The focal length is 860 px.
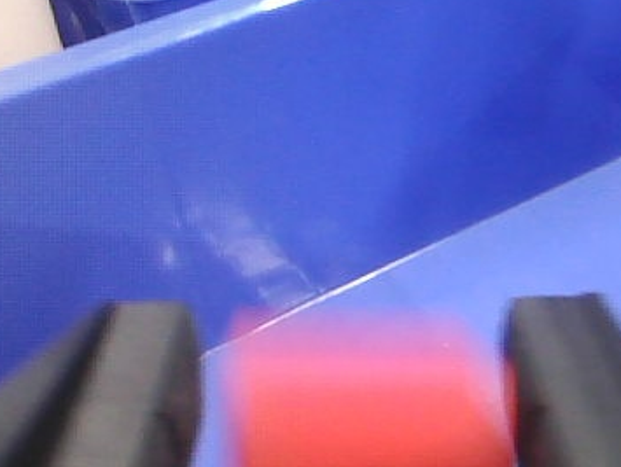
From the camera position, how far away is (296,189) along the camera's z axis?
1.306 feet

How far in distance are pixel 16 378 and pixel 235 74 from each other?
0.872ft

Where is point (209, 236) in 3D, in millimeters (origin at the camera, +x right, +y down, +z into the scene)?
(-45, 1, 391)

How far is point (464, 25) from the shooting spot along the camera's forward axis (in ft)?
1.272

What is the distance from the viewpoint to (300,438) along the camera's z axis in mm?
106

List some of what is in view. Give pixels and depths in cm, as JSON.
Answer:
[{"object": "red cube", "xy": [364, 455], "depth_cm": 10.5}]

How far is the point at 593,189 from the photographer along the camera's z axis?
48.0cm

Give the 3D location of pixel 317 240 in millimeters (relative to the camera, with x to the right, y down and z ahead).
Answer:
(4, 3, 423)

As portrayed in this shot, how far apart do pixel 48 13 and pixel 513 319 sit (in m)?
0.317

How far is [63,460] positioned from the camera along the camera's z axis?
0.086 m

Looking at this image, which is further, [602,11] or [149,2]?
[602,11]

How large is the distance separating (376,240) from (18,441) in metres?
0.364

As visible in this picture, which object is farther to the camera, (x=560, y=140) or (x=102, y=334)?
(x=560, y=140)

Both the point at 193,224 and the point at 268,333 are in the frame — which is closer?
the point at 193,224

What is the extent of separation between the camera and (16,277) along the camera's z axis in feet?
1.169

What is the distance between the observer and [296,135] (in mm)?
381

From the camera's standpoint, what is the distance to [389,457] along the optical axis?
10.5 centimetres

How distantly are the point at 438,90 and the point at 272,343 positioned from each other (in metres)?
0.144
